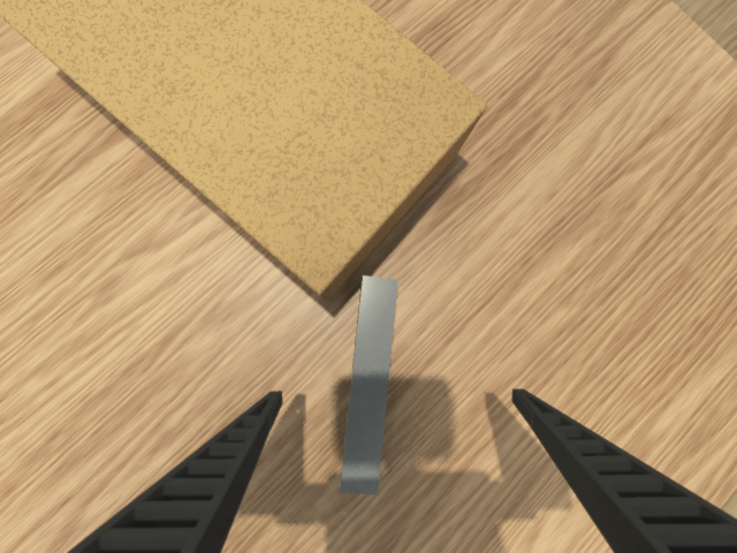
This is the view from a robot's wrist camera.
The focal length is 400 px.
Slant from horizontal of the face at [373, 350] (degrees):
0 degrees
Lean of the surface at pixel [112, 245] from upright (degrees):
90 degrees
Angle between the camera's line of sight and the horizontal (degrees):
83 degrees
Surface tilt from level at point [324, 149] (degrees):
0 degrees
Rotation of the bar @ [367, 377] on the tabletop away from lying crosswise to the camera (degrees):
84 degrees
